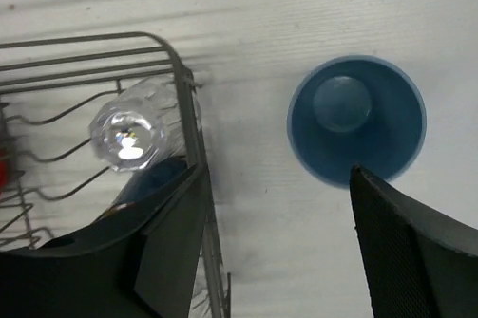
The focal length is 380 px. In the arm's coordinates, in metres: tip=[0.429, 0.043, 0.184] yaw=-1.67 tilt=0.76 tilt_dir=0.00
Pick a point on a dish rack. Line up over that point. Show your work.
Dish rack: at (87, 69)
Spot straight below the gripper: (293, 123)
Error right in the image ≈ -0.181 m
Error up in the image ≈ 0.035 m
Image right, in the arm's axes = (cos(yaw), sin(yaw)) = (cos(-1.67), sin(-1.67)) = (-0.099, -0.995)
Image up, in the arm's axes = (-sin(yaw), cos(yaw)) = (0.995, -0.099)
Move = error right * image right + error up * image up = -0.181 * (-0.099, -0.995) + 0.035 * (0.995, -0.099) = (0.053, 0.177) m
New position = tip + move = (0.429, 0.043) + (0.053, 0.177) = (0.482, 0.220) m
Distance to move = sqrt(0.053^2 + 0.177^2) = 0.185 m
Already lined up (within 0.02 m)? 0.185 >= 0.02, so no
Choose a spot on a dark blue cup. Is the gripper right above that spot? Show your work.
Dark blue cup: at (355, 113)
Spot straight below the gripper: (293, 123)
Error right in the image ≈ 0.048 m
Error up in the image ≈ 0.000 m
Image right, in the arm's axes = (cos(yaw), sin(yaw)) = (cos(-1.67), sin(-1.67)) = (-0.099, -0.995)
Image up, in the arm's axes = (-sin(yaw), cos(yaw)) = (0.995, -0.099)
Move = error right * image right + error up * image up = 0.048 * (-0.099, -0.995) + 0.000 * (0.995, -0.099) = (-0.005, -0.048) m
New position = tip + move = (0.429, 0.043) + (-0.005, -0.048) = (0.424, -0.005) m
Distance to move = sqrt((-0.005)^2 + (-0.048)^2) = 0.048 m
Lined up (within 0.02 m)? 0.048 >= 0.02, so no
